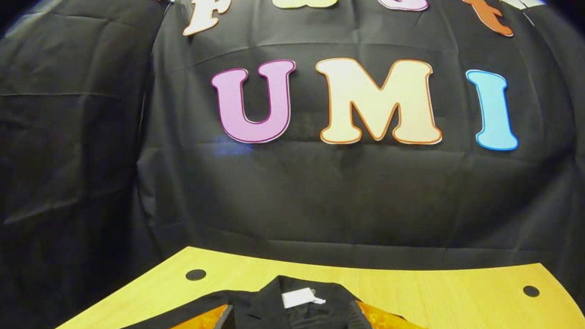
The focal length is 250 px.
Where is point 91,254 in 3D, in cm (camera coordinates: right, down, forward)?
(-76.4, 32.1, 63.2)

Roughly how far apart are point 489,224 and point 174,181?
1151mm

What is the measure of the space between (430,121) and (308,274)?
0.584 m

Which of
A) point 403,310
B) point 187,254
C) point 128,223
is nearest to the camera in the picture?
point 403,310

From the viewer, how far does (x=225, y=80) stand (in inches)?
32.35

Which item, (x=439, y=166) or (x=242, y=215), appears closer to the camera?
(x=439, y=166)

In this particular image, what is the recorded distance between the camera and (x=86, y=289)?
0.567 m

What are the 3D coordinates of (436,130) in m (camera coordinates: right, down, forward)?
(0.411, -0.136, 0.630)

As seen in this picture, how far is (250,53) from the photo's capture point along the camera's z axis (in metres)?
0.788

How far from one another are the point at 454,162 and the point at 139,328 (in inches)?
34.78

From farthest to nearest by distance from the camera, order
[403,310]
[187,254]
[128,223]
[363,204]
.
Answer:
[128,223] > [363,204] > [187,254] > [403,310]

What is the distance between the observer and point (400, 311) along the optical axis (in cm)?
32.7

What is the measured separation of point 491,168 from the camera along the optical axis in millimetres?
578

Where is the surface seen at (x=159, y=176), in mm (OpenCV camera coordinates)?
(-536, 27, 898)

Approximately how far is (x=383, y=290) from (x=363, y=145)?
453mm

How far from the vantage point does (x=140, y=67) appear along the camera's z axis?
0.825 m

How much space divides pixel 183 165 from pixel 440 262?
1003 millimetres

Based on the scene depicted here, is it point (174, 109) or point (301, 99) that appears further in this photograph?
point (174, 109)

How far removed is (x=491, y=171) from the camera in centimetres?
57.8

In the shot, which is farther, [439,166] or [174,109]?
[174,109]

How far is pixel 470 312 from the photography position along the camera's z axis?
27.7 cm

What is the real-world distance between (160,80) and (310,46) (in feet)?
1.997

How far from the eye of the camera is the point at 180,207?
2.991 ft
